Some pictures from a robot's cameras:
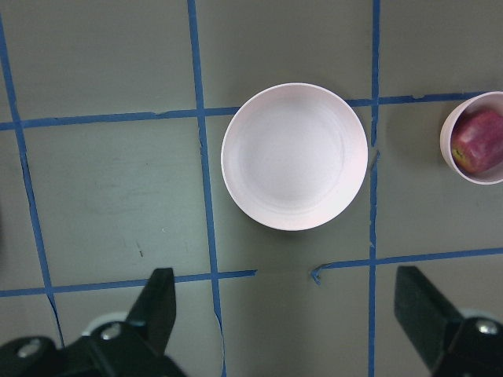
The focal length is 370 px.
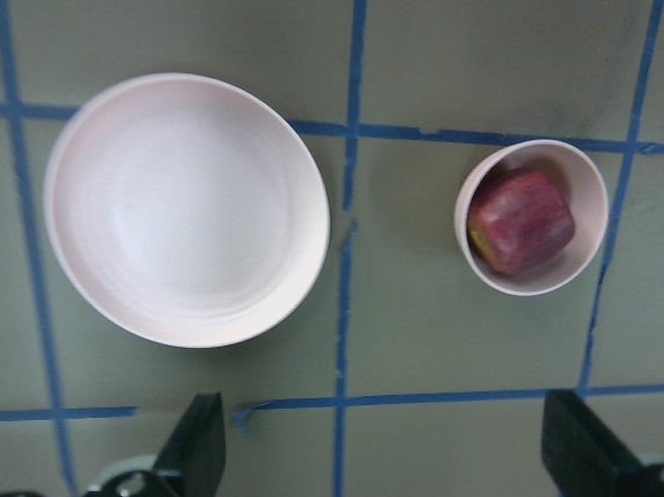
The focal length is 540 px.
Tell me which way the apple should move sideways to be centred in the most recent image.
left
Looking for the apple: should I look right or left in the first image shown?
right
